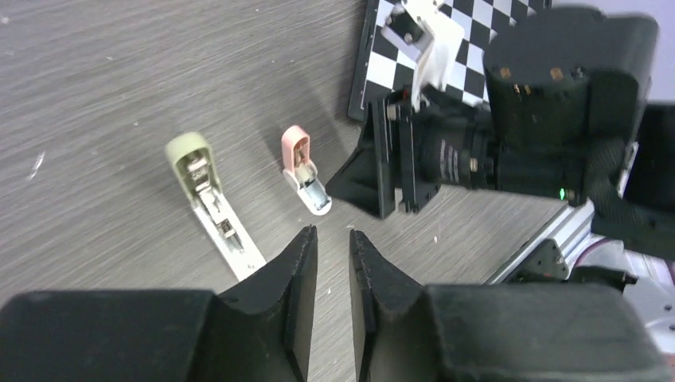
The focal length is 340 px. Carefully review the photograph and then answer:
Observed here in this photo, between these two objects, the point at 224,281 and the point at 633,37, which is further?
the point at 224,281

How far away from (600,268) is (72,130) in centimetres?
56.5

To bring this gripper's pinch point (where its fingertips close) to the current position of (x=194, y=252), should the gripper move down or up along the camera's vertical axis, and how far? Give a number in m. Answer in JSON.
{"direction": "down", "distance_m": 0.039}

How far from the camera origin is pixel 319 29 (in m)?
0.399

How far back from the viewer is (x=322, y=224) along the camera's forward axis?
0.386 meters

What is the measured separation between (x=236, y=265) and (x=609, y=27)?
32.3 centimetres

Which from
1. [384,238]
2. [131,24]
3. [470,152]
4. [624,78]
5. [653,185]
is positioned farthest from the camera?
[384,238]

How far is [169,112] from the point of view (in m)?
0.329

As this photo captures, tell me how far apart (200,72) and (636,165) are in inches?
14.06

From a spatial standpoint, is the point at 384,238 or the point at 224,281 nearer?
the point at 224,281

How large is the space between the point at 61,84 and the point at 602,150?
40.1 centimetres

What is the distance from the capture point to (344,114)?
40.5 centimetres

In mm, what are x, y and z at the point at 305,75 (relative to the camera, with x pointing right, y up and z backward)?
(-36, 133, -388)

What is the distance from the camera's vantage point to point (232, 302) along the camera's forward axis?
70 mm

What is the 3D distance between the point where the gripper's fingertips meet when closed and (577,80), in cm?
12.8

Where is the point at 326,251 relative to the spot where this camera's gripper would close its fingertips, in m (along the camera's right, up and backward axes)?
(-0.009, -0.047, -0.236)

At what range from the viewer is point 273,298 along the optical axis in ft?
0.234

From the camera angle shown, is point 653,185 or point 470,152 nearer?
point 653,185

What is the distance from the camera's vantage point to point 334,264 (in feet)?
1.274

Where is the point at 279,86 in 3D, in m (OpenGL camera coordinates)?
(-0.063, 0.117, -0.375)

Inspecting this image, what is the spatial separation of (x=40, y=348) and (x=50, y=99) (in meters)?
0.353

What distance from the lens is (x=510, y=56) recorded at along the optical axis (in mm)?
168

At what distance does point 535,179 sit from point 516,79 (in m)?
0.082

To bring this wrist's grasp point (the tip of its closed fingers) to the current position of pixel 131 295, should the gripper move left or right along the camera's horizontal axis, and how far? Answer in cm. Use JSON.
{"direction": "left", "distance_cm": 1.8}

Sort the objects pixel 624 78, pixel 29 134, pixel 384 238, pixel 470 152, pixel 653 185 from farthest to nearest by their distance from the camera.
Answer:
pixel 384 238 > pixel 29 134 > pixel 470 152 > pixel 653 185 > pixel 624 78

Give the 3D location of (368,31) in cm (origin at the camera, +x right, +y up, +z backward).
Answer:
(3.7, 19.0, -40.1)

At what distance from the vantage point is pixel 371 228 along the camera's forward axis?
0.411m
